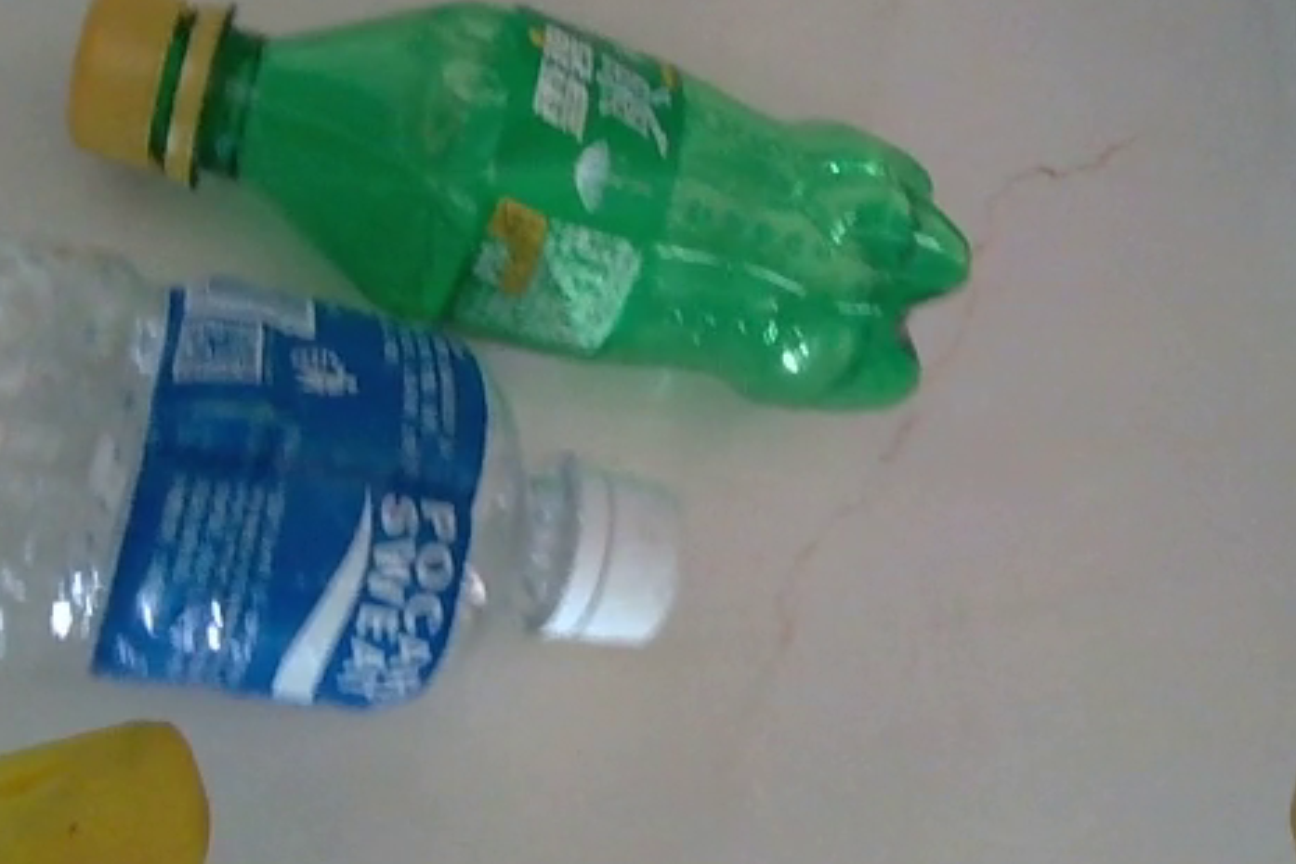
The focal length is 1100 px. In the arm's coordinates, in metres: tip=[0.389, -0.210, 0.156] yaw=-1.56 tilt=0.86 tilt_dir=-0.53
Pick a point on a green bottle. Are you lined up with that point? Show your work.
Green bottle: pixel (514, 176)
Spot straight below the gripper: (385, 717)
Gap right in the picture ≈ 0.002 m
Gap up in the picture ≈ 0.087 m
Picture right, in the arm's axes = (cos(yaw), sin(yaw)) = (cos(-1.56), sin(-1.56)) = (0.011, -1.000)
Picture up, in the arm's axes = (-sin(yaw), cos(yaw)) = (1.000, 0.011)
Move = gap right × picture right + gap up × picture up = 0.002 × (0.011, -1.000) + 0.087 × (1.000, 0.011) = (0.087, -0.001) m
Goal = tip + move = (0.389, -0.210) + (0.087, -0.001) = (0.476, -0.211) m
Length of the move = √(0.087² + (-0.001)²) = 0.087 m
Lined up (within 0.02 m)? 0.087 ≥ 0.02, so no
